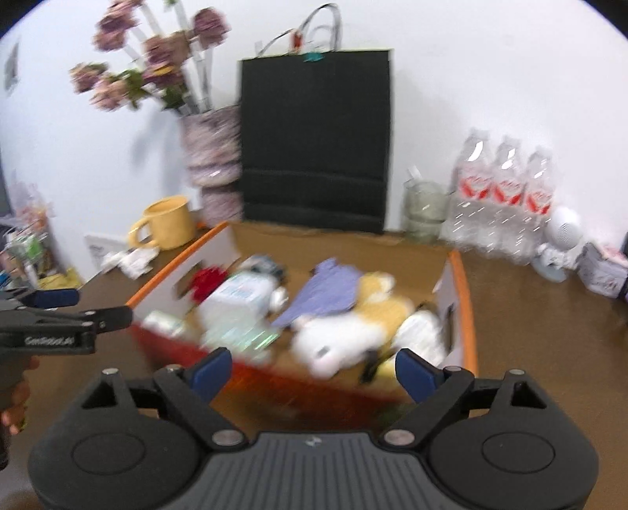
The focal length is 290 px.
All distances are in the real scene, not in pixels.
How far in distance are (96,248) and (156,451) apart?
4.491 feet

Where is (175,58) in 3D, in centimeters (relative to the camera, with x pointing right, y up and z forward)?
(-21.9, 35.2, 31.7)

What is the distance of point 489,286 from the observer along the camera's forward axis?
1.346 feet

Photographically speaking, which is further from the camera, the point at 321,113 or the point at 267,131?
the point at 267,131

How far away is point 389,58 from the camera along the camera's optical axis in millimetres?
305

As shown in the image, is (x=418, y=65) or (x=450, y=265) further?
(x=418, y=65)

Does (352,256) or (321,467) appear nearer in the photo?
(321,467)

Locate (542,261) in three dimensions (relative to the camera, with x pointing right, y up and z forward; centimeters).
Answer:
(44.8, 4.1, 44.6)

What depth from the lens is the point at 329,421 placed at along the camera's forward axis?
240 millimetres

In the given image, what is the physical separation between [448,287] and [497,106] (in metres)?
0.355

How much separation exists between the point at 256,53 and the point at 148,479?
0.650m

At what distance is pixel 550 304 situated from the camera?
1.200ft

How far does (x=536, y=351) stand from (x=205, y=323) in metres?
0.418

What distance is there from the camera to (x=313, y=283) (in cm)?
34.8

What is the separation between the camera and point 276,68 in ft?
1.224

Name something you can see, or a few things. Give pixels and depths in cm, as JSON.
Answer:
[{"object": "red flower", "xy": [206, 282], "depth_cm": 34.4}, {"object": "lilac cloth", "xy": [327, 290], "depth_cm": 31.3}]

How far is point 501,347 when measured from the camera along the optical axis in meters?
0.306

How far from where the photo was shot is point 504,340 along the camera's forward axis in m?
0.316
